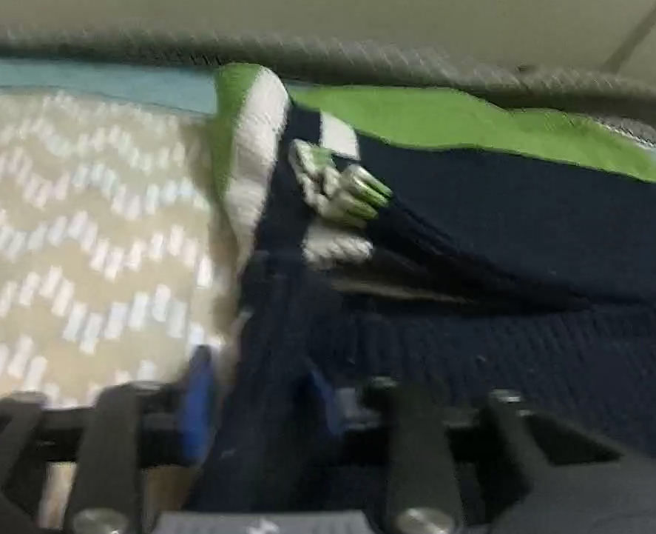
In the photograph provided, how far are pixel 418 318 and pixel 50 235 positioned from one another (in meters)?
0.136

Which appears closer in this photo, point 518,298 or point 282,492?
point 282,492

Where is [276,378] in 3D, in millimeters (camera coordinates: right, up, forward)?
(-13, -29, 143)

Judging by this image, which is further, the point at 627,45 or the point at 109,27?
the point at 627,45

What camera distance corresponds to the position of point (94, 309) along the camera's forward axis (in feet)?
0.551

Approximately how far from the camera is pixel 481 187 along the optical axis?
0.246 m

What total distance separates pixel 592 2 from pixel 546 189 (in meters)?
0.231

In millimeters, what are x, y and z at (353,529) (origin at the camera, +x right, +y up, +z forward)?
(4, -32, 63)

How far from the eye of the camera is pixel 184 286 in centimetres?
18.4

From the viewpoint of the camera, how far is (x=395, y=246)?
7.27 inches

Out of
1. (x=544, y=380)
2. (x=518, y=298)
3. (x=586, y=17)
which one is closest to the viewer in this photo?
(x=544, y=380)

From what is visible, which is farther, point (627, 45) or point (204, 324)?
point (627, 45)

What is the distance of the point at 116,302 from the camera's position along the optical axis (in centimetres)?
17.2

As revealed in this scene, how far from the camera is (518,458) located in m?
0.079

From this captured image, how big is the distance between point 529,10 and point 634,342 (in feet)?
0.942

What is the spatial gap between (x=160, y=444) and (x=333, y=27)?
0.340m

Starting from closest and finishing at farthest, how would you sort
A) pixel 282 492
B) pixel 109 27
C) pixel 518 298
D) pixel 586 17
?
pixel 282 492 → pixel 518 298 → pixel 109 27 → pixel 586 17

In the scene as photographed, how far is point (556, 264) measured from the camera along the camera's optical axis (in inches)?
8.06

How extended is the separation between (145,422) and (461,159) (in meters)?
0.218

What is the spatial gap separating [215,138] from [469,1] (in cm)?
24.2

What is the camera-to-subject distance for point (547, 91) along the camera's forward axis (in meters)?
0.372

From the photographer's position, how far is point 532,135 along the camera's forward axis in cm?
31.9

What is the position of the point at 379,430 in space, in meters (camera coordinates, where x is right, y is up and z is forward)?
(0.010, -0.030, 0.099)
